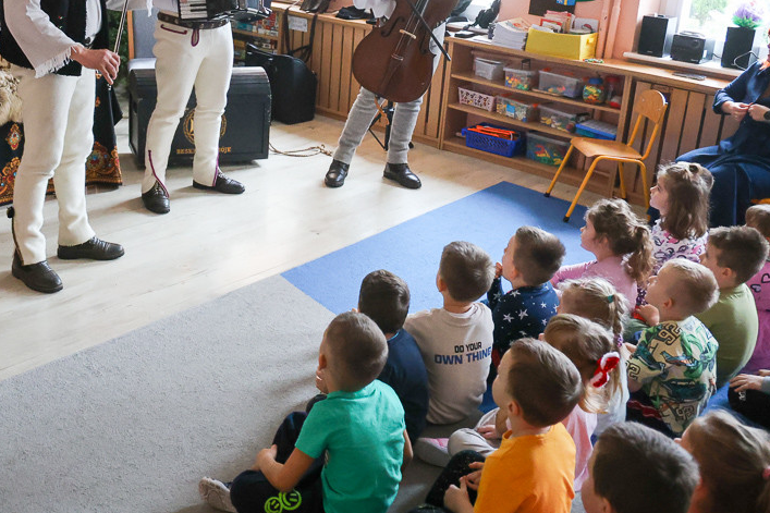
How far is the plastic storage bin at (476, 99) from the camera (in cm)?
520.7
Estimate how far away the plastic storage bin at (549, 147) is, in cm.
497.3
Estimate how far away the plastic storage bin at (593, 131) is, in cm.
470.3
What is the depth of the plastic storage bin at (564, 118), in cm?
484.8
